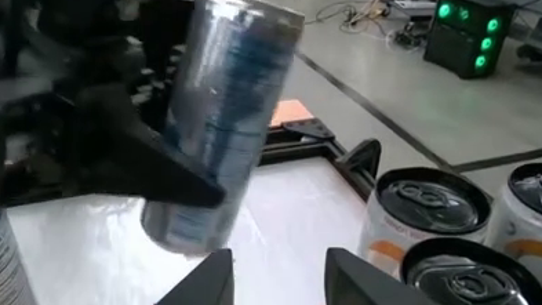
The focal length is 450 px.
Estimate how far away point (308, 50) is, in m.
3.22
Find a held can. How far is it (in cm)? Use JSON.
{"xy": [217, 119], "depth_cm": 20.9}
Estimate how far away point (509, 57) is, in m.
3.12
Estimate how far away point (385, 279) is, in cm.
8.7
